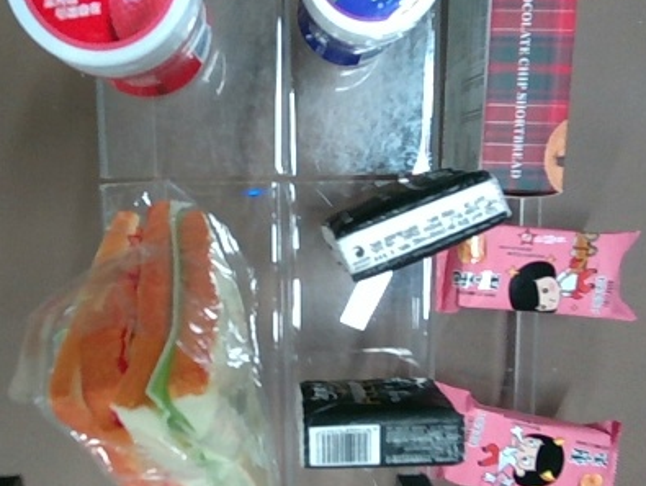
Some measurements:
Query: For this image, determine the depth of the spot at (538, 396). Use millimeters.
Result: Its depth is about 447 millimeters.
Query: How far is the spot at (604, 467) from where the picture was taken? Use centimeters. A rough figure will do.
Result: It's 38 centimeters away.
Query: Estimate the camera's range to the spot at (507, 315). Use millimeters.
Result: Depth: 437 millimeters.
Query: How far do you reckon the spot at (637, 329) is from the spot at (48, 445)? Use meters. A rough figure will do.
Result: About 0.41 meters.
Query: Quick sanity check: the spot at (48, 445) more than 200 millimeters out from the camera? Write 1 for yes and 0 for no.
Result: 1
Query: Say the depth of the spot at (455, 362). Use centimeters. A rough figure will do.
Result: It's roughly 44 centimeters from the lens.
